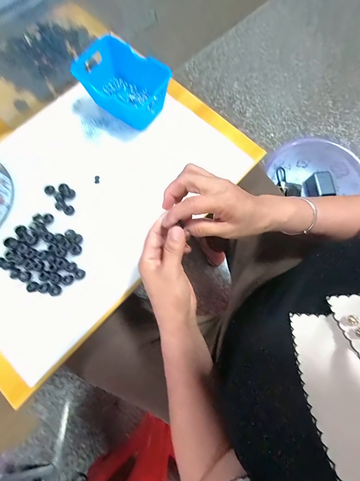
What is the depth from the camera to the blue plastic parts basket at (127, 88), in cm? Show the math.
Opposite edges: (76, 59), (161, 111)
Physical size across the line of sight ≈ 18.4 cm
Size in the image = √((161 - 76)² + (111 - 59)²) = 100 px
Focal length ≈ 220 px
Depth = focal length · physical size / size in the image = 220 · 18.4 / 100 = 40.5 cm
